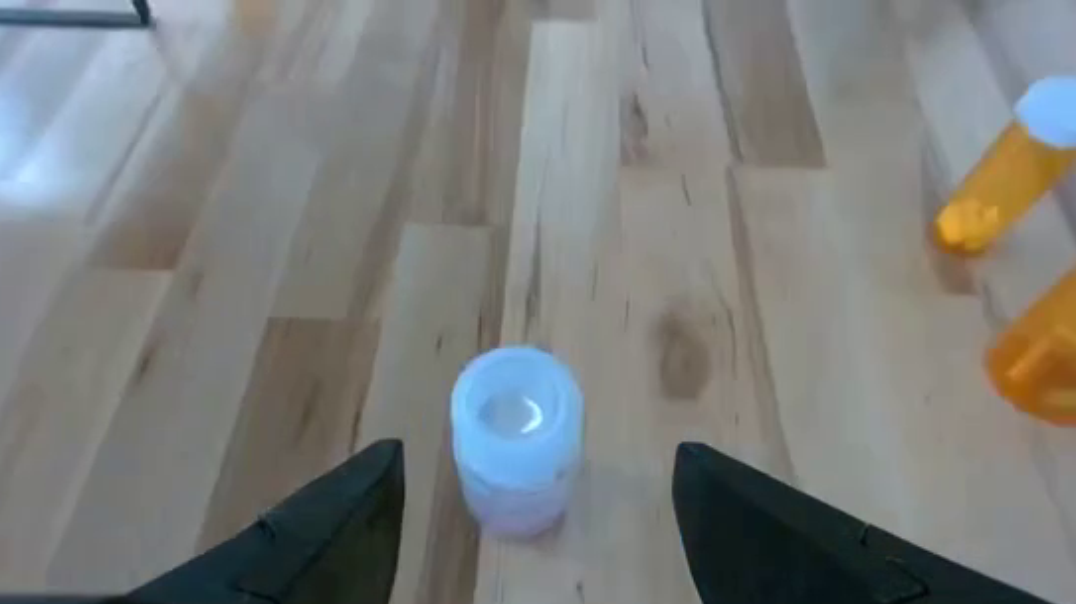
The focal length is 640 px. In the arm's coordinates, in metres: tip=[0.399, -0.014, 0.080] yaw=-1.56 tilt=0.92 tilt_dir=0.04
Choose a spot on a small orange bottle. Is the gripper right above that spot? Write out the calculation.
Small orange bottle: at (1069, 109)
Spot straight below the gripper: (542, 598)
Gap right in the image ≈ 0.168 m
Gap up in the image ≈ 0.131 m
Image right, in the arm's axes = (cos(yaw), sin(yaw)) = (cos(-1.56), sin(-1.56)) = (0.011, -1.000)
Image up, in the arm's axes = (-sin(yaw), cos(yaw)) = (1.000, 0.011)
Move = gap right * image right + gap up * image up = 0.168 * (0.011, -1.000) + 0.131 * (1.000, 0.011) = (0.133, -0.167) m
Target = tip + move = (0.399, -0.014) + (0.133, -0.167) = (0.532, -0.181) m
Length of the move = sqrt(0.133^2 + (-0.167)^2) = 0.213 m
Lined up (within 0.02 m)? 0.213 >= 0.02, so no
